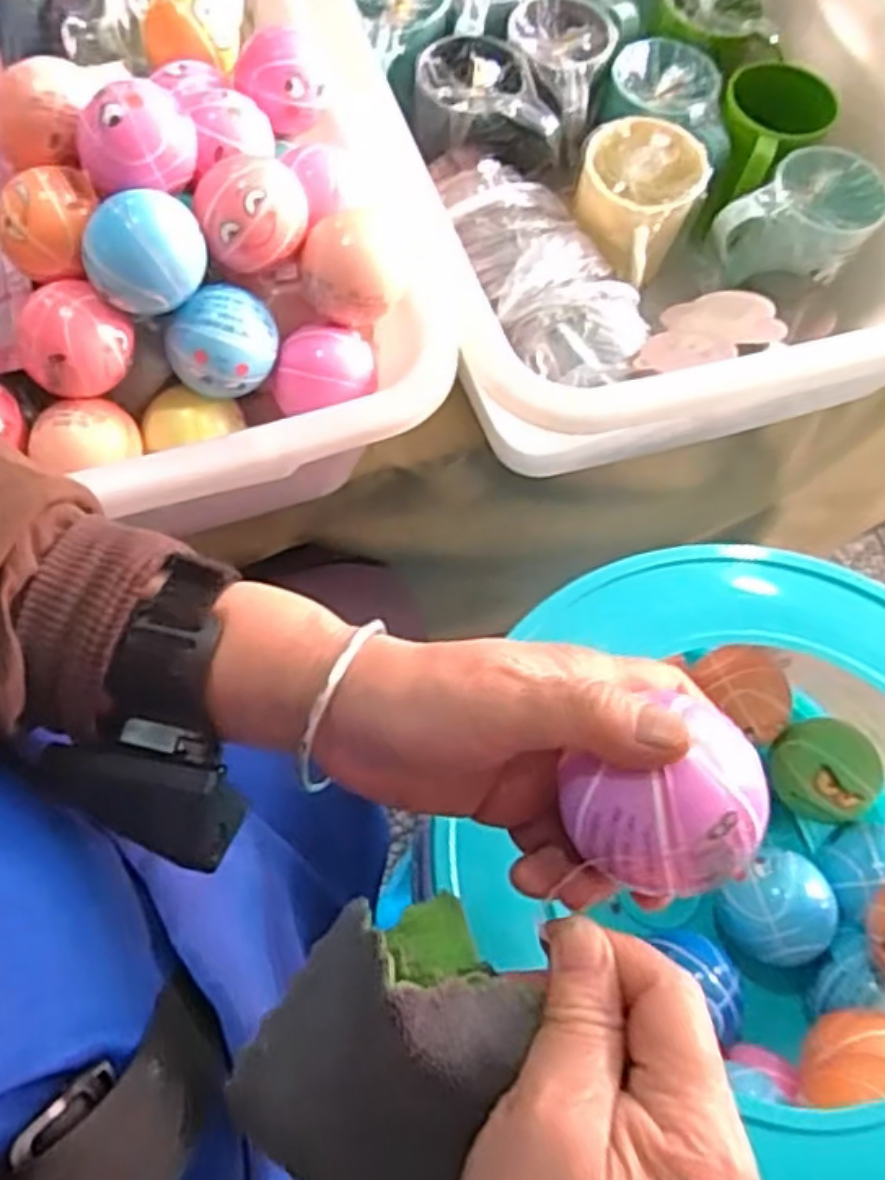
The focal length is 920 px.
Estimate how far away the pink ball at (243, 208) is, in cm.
49.0
